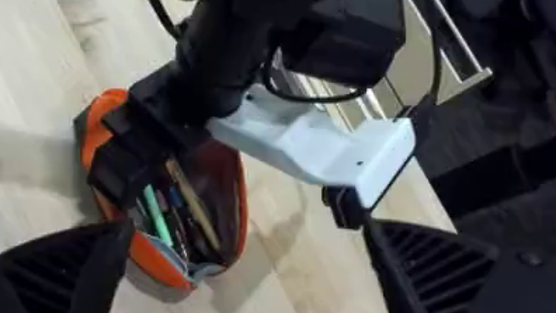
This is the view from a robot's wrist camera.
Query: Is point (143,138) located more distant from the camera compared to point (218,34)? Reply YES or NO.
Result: YES.
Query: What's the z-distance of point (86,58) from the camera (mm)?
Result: 565 millimetres.
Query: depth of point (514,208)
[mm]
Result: 2343 millimetres.
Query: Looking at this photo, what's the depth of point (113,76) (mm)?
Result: 573 millimetres.
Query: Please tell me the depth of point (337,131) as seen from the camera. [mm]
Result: 358 millimetres.
